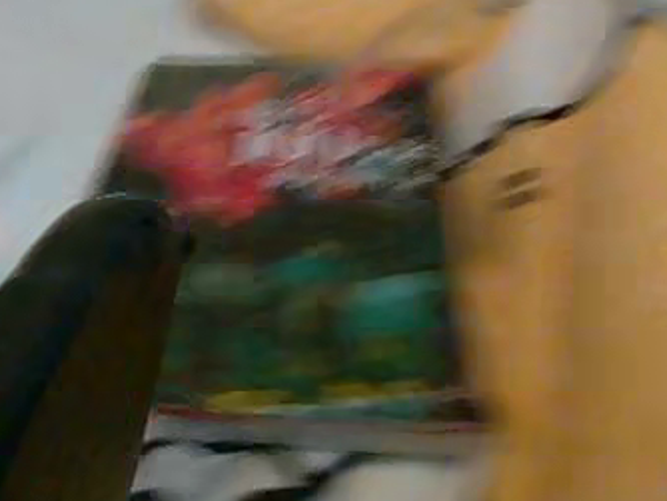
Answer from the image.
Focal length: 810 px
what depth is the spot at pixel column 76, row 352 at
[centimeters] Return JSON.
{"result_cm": 7.2}
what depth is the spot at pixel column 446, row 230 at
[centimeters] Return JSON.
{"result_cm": 30.3}
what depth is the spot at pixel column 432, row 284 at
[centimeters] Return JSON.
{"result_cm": 28.4}
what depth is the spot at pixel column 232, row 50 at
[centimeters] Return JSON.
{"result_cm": 43.2}
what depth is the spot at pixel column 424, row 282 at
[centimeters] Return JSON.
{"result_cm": 28.4}
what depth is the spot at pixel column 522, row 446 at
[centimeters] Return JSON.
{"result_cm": 24.1}
